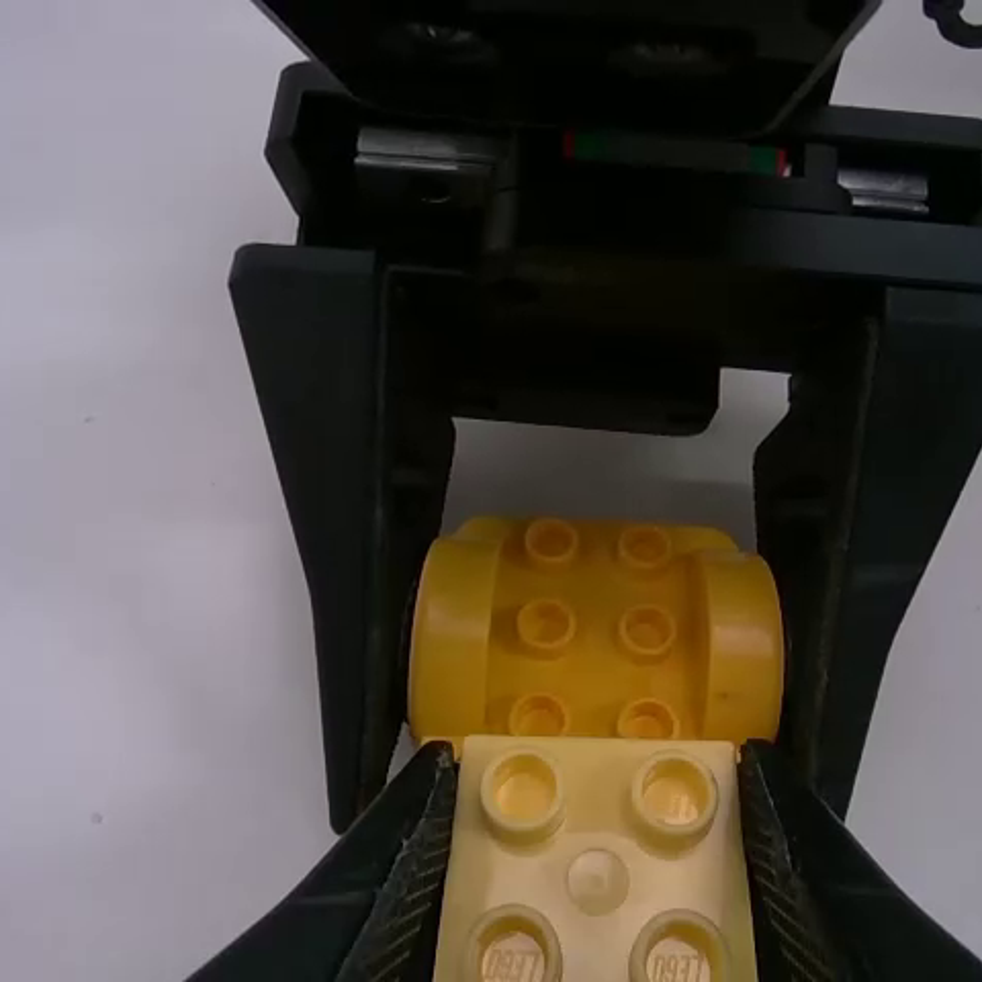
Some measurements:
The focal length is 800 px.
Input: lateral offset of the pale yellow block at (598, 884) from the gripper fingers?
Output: Right 0.001 meters
